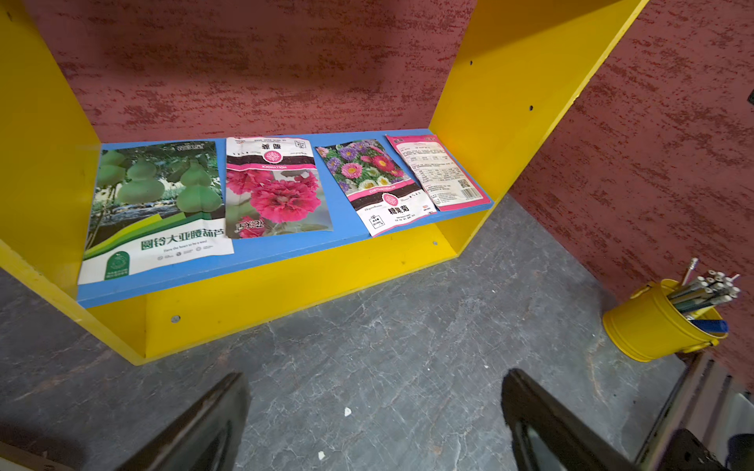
How far does the pink hollyhock bag at (272, 191) lie from the point of view of this shot?
From the look of it, the pink hollyhock bag at (272, 191) is 12.6 inches from the camera.
how much do we shift the wrist sideways to center the fingers on the green gourd bag at (155, 203)
Compared with the fingertips, the green gourd bag at (155, 203) sits off to the side by 8.8 inches left.
In this picture, the pink hollyhock bag at (272, 191) is left of the gripper or right?
The pink hollyhock bag at (272, 191) lies to the gripper's left.
What's the approach-axis offset to the green gourd bag at (155, 203) from the fingertips?
In the gripper's forward direction, the gap from the tips to the green gourd bag at (155, 203) measures 7.6 inches.
